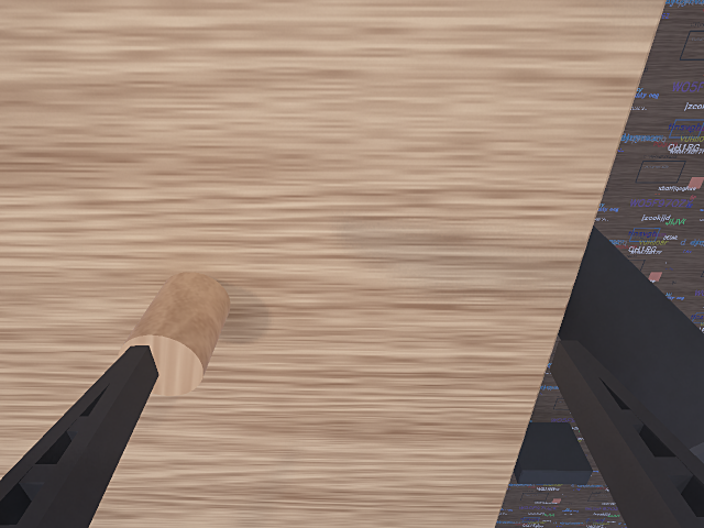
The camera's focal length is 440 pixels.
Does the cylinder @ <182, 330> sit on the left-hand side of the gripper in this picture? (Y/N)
Y.

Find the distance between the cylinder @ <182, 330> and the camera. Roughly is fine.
18 cm.

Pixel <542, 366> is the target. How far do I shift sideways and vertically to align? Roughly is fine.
Right by 10 cm, down by 10 cm.

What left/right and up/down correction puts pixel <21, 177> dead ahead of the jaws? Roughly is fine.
Left by 14 cm, up by 1 cm.

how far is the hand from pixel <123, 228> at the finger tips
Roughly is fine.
14 cm.

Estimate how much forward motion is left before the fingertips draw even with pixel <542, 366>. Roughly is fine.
9 cm.

